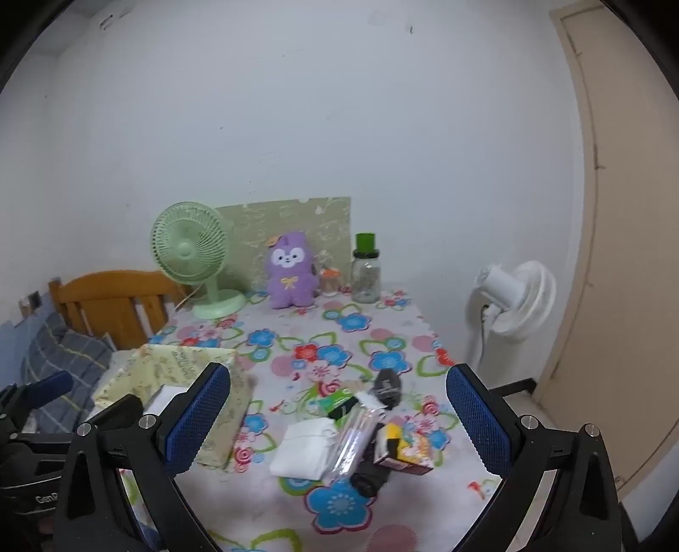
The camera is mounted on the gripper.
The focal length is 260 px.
Along the image's horizontal, which way should someone push the green desk fan to move it toward the purple plush bunny, right or left? right
Which way, left or right, should you tell someone standing in front of the camera and facing it to turn so the green desk fan is straight ahead? right
